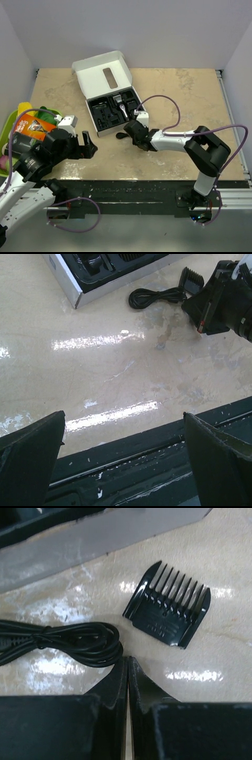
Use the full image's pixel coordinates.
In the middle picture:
Operator: Do you know how far the fingertips are from the black base rail @ [173, 464] in centimetres? Format: JSON
Robot: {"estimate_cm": 27.5}
